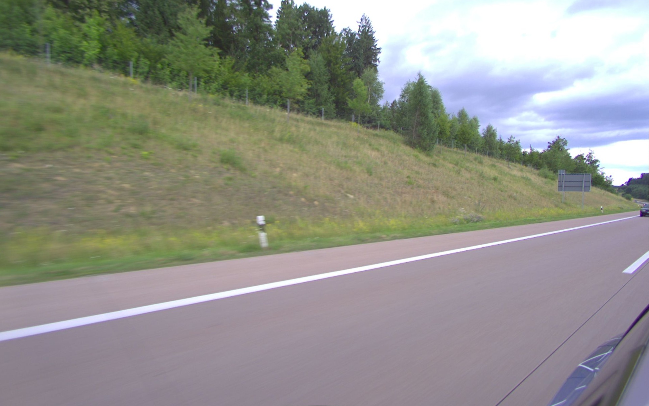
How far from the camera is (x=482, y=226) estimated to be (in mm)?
18245

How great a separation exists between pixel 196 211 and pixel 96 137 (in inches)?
278

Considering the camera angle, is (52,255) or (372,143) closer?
(52,255)

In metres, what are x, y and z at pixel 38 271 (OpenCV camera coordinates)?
(-5.49, 1.35, 6.54)

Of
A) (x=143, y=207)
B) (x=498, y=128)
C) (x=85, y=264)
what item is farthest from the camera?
(x=498, y=128)

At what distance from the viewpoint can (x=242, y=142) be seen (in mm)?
22404

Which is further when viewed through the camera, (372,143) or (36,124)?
(372,143)

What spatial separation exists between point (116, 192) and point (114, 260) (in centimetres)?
620

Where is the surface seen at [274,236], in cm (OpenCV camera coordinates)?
(-168, 131, 1225)

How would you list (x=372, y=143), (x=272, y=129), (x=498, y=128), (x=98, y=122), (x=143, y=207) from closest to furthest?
(x=143, y=207)
(x=98, y=122)
(x=272, y=129)
(x=372, y=143)
(x=498, y=128)

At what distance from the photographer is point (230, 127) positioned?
2379 cm

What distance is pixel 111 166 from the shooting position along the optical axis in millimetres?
14175

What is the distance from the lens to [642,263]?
802 centimetres

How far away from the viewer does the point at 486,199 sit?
108ft

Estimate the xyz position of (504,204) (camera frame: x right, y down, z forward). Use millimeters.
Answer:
(18327, 528, 33436)

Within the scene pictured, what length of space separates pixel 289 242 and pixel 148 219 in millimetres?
5280

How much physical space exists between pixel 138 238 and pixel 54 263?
251cm

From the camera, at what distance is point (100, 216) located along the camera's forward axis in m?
11.1

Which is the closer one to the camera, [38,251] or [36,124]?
[38,251]

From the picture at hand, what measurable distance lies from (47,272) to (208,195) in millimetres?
8498

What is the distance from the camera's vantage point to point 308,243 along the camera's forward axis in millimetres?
10651

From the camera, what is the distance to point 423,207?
23.5 metres

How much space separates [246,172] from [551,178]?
70.2 metres
